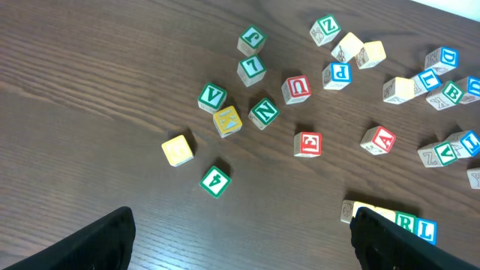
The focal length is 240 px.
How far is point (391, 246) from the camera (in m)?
0.072
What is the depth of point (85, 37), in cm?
35.4
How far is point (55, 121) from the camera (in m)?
0.326
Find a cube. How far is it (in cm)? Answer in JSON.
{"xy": [442, 59], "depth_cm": 38.1}
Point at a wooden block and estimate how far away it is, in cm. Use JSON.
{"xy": [252, 40], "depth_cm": 34.9}
